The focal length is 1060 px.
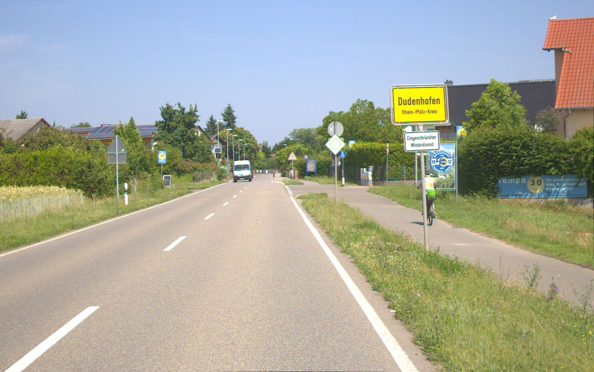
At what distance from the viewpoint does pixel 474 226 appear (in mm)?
33521

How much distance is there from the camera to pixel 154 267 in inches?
652

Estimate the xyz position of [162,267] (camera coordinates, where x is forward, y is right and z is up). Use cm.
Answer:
(1646, -206, -132)

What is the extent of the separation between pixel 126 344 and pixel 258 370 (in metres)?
1.66

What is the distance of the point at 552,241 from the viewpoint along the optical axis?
1076 inches

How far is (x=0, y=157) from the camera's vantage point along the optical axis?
58579 mm

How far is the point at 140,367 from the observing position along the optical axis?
830 centimetres

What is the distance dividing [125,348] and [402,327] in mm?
2766

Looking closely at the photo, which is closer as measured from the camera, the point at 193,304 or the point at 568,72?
the point at 193,304

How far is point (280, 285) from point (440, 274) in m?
2.19

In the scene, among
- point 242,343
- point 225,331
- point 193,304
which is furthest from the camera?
point 193,304

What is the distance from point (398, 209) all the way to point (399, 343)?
3498 cm

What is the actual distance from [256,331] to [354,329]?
3.15 feet

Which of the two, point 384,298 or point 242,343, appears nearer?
point 242,343

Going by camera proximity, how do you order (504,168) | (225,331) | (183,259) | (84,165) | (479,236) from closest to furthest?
(225,331)
(183,259)
(479,236)
(504,168)
(84,165)

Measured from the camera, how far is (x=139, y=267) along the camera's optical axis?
16554 millimetres

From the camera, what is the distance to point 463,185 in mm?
47860

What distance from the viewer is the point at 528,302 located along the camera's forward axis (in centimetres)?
1252

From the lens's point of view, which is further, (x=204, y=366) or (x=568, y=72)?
(x=568, y=72)

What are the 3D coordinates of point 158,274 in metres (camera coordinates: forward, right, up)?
(15.27, -1.96, -1.32)

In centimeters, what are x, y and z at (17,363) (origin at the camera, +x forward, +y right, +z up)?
(845, -221, -143)

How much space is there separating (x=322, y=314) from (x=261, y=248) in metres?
9.09

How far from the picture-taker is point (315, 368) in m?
8.25
